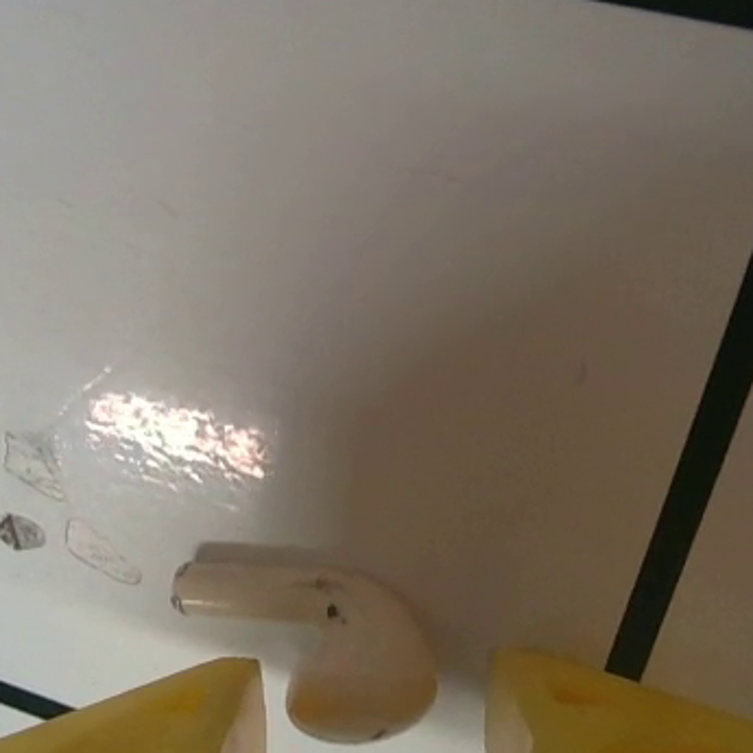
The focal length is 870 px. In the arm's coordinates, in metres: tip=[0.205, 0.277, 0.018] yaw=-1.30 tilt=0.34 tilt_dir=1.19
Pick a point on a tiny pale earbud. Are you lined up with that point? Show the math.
Tiny pale earbud: at (365, 684)
Going straight down, the gripper lands at: (375, 691)
Error right in the picture: about -0.002 m
Error up in the picture: about 0.001 m
Picture right, in the arm's axes = (cos(yaw), sin(yaw)) = (cos(-1.30), sin(-1.30)) = (0.267, -0.964)
Picture up, in the arm's axes = (-sin(yaw), cos(yaw)) = (0.964, 0.267)
Move = error right * picture right + error up * picture up = -0.002 * (0.267, -0.964) + 0.001 * (0.964, 0.267) = (0.000, 0.002) m
Goal = tip + move = (0.205, 0.277) + (0.000, 0.002) = (0.205, 0.279) m
Length of the move = sqrt(0.000^2 + 0.002^2) = 0.002 m
Lined up (within 0.02 m)? 0.002 < 0.02, so yes
